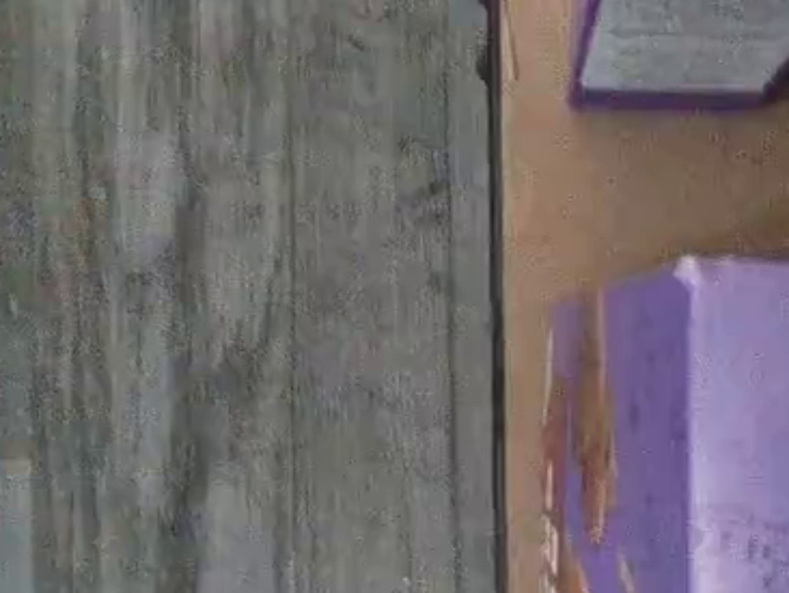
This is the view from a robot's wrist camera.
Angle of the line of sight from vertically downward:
7°
